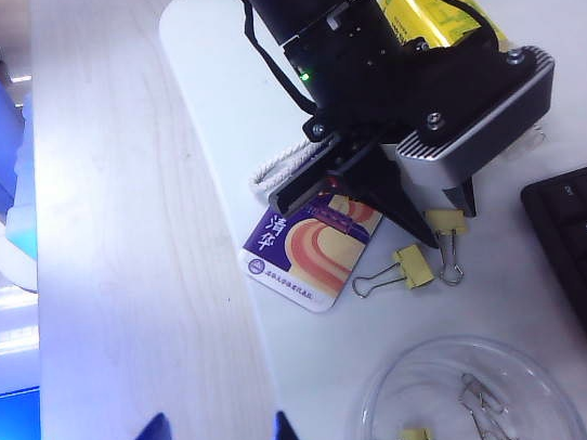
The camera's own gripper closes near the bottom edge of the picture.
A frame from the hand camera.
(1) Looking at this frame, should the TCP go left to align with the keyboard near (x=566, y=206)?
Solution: No.
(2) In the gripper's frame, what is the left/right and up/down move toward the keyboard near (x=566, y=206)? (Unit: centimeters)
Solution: 19.3 centimeters to the right and 7.2 centimeters down.
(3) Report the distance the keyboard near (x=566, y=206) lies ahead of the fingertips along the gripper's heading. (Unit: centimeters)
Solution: 21.9 centimeters.
